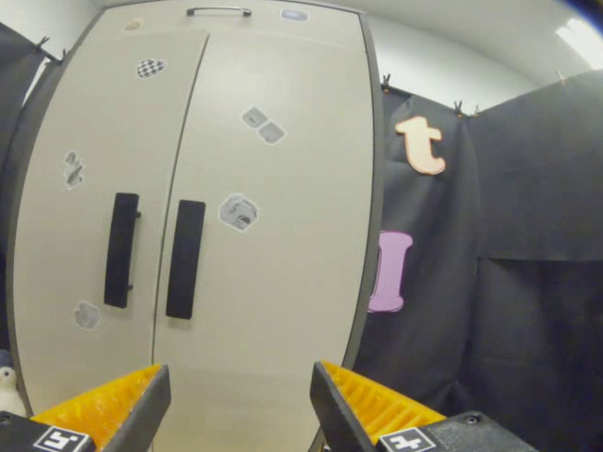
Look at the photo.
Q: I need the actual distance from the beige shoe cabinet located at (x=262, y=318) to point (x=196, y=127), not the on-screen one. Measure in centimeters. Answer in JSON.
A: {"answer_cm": 26.4}
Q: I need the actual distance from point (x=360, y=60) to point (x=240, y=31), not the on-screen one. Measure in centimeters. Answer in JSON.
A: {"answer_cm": 18.1}
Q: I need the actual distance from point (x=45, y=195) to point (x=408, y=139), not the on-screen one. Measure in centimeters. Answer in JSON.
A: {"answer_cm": 118.3}
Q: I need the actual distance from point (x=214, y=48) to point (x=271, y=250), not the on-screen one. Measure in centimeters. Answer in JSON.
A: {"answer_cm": 32.5}
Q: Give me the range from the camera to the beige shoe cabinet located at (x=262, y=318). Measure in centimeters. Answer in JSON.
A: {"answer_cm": 31.4}
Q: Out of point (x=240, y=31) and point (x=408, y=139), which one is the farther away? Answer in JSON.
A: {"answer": "point (x=408, y=139)"}
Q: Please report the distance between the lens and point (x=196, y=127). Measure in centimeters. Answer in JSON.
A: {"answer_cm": 32.1}
